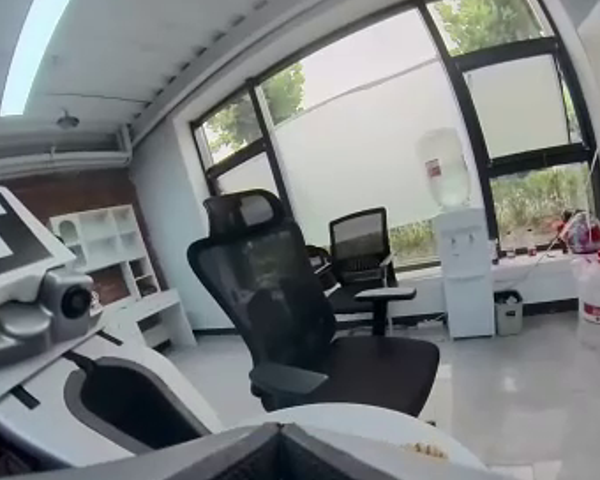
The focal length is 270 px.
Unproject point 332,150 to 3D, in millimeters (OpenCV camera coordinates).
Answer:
(303, -830, 2488)

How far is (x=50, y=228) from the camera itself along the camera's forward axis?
2.20 meters

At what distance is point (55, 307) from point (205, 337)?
135.18 inches

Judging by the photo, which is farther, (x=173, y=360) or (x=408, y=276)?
(x=173, y=360)

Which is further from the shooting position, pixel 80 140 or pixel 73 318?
pixel 80 140

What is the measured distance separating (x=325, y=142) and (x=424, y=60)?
1104 millimetres

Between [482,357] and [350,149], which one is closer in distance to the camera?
[482,357]

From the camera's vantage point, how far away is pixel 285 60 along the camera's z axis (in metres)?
2.49

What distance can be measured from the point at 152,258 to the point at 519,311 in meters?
3.96

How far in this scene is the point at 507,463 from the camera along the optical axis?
0.67 meters

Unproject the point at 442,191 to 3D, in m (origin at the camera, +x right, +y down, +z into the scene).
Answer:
(0.890, -0.326, 1.614)

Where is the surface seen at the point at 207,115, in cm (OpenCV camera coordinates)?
(-106.3, -150.5, 301.3)

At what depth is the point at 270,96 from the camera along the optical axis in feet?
8.76

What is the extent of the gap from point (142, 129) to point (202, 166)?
937mm

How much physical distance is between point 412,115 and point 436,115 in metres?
0.20

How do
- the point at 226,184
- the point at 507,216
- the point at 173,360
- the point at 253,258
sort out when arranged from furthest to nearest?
the point at 226,184 → the point at 173,360 → the point at 507,216 → the point at 253,258

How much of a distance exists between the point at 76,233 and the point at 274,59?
2723mm

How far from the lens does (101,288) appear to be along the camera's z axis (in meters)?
2.68

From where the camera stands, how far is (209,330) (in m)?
3.26

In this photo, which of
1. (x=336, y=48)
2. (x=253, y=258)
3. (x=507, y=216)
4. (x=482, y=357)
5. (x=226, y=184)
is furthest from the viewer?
(x=226, y=184)

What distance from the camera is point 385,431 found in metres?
0.33

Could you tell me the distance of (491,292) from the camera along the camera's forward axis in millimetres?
1496

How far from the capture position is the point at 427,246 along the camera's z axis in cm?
225.9
